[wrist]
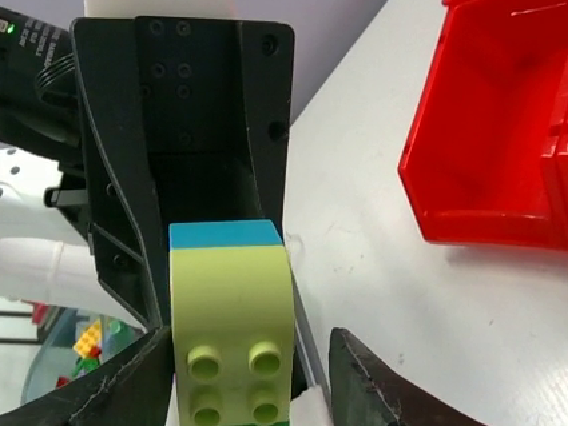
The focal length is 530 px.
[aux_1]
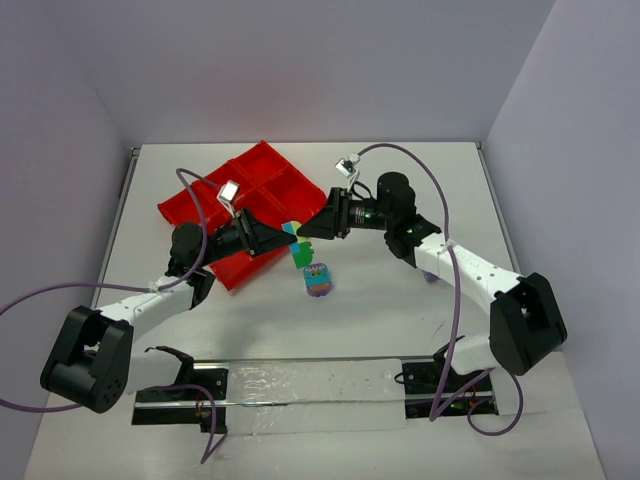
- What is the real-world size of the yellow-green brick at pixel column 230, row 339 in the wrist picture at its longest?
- ~50 mm
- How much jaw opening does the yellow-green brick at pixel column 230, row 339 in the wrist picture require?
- ~31 mm
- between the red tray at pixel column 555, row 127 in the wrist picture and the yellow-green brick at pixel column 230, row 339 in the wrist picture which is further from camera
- the red tray
